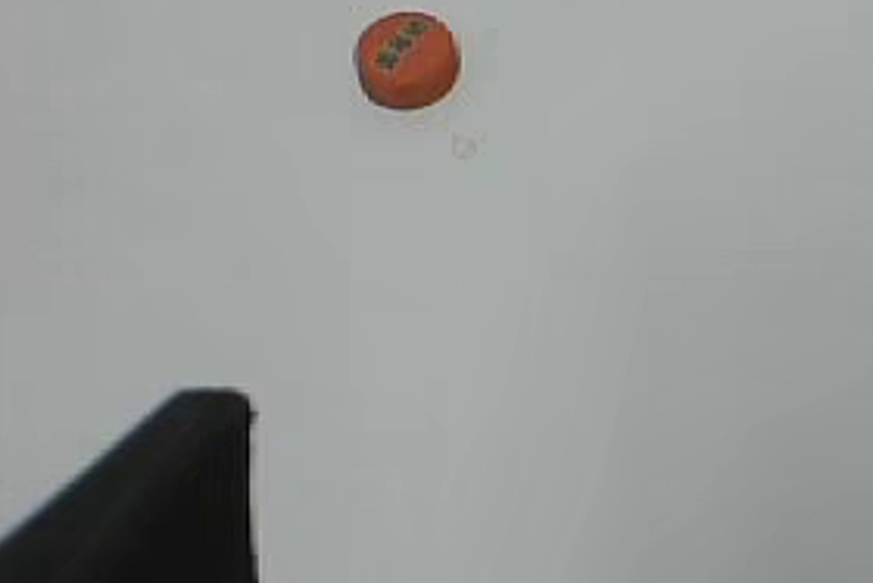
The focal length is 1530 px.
(1) I need the width of the small cap at (409, 60).
Solution: A gripper closing on the small cap at (409, 60) needs an opening of about 1.1 inches.
